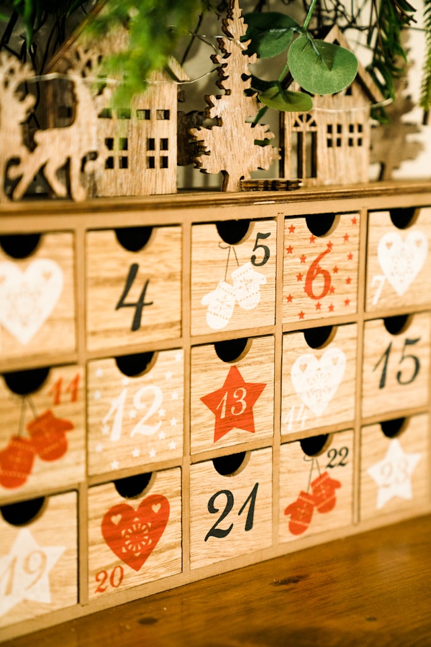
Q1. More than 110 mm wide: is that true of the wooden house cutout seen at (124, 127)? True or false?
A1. false

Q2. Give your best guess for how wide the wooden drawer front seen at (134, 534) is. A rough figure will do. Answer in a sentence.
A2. That'd be about 62 mm.

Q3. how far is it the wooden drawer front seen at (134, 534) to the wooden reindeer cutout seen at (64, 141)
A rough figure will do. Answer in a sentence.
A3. They're about 223 mm apart.

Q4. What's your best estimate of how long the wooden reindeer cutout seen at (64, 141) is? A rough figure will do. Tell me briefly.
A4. 82 mm or so.

